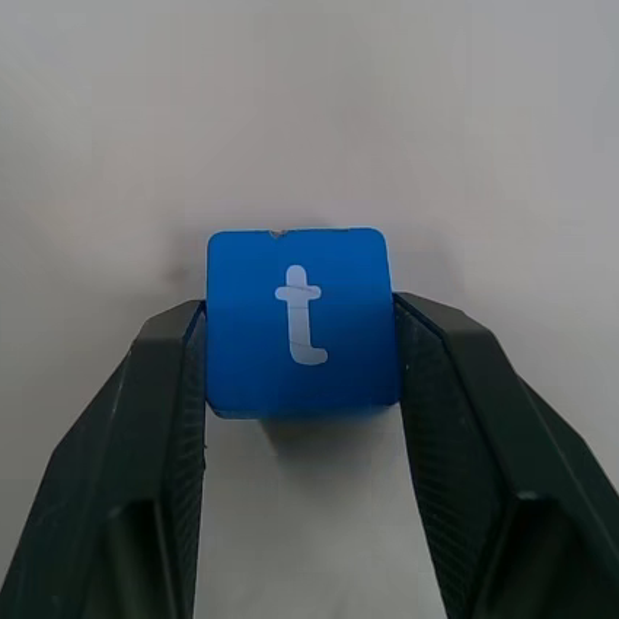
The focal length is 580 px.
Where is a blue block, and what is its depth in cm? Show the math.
Pixel: (302, 342)
Edge pixels: (300, 230), (304, 415)
Apparent size = √((304 - 300)² + (415 - 230)²) = 185 px
Physical size ≈ 3.2 cm
Distance = focal length · physical size / apparent size = 580 · 3.2 / 185 = 10.0 cm
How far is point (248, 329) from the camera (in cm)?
9.5
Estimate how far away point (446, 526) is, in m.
0.072
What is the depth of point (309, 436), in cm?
10.6
